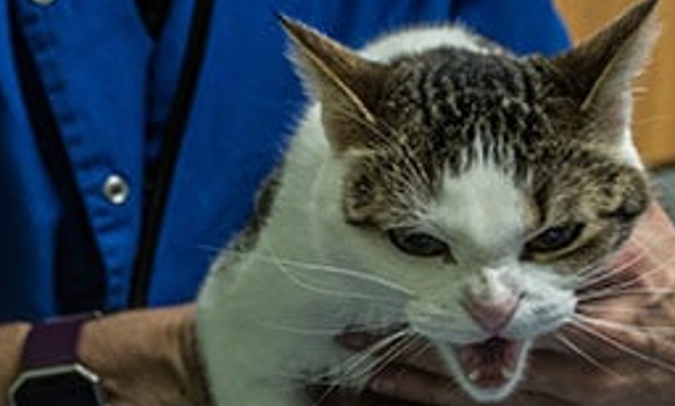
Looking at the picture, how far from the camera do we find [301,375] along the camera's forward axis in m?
0.91

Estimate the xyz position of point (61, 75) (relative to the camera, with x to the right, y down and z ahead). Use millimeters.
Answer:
(-153, -71, 1025)

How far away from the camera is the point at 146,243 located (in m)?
1.03

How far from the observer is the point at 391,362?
34.2 inches

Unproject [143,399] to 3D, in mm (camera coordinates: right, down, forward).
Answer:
(-98, 100, 935)

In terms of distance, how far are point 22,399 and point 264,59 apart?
280 mm

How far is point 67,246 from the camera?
1038 millimetres

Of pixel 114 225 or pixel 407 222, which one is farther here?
pixel 114 225

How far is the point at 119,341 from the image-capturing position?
93 centimetres

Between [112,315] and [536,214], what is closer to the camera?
[536,214]

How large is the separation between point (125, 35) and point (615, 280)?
0.34 m

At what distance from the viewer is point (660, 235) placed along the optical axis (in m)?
0.92

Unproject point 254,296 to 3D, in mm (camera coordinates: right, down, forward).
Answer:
(-41, 46, 904)

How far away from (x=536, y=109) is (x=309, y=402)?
7.3 inches

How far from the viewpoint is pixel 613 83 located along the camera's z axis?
0.85 meters

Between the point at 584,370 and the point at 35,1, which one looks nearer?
the point at 584,370

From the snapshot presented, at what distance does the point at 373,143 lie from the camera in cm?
86

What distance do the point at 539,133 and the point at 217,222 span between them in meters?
0.28

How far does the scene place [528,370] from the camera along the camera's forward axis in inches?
33.4

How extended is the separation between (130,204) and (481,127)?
0.26m

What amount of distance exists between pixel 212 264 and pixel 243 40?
142mm
